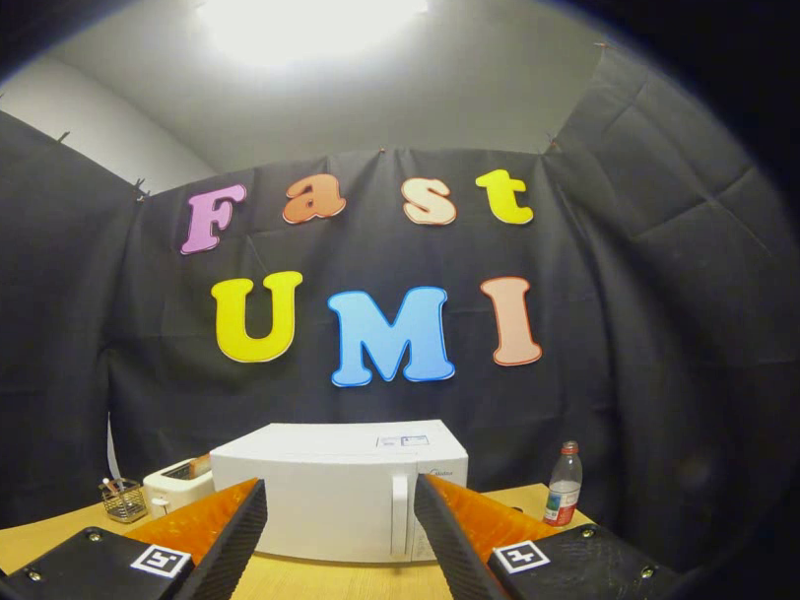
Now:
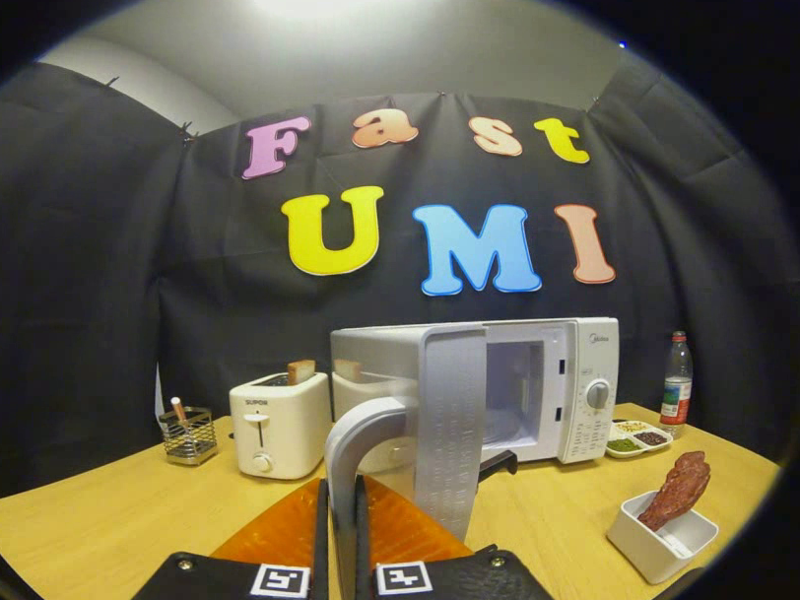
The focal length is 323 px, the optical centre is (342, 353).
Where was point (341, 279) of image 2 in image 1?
[260, 366]
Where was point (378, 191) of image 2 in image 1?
[298, 277]
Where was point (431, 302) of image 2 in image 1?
[340, 393]
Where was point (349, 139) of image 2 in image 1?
[279, 212]
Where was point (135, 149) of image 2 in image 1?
[88, 216]
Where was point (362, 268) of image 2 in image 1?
[278, 358]
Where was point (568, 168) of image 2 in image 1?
[506, 232]
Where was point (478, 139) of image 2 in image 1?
[408, 207]
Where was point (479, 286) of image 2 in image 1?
[388, 376]
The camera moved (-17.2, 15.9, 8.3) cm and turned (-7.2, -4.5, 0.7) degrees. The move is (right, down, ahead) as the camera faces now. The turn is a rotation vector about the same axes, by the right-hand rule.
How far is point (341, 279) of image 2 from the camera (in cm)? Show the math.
In image 1: (260, 366)
Lens distortion: too large to triangulate
Depth ≈ 87.5 cm
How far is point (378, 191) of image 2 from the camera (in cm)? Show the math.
In image 1: (298, 277)
Lens distortion: too large to triangulate
Depth ≈ 85.6 cm
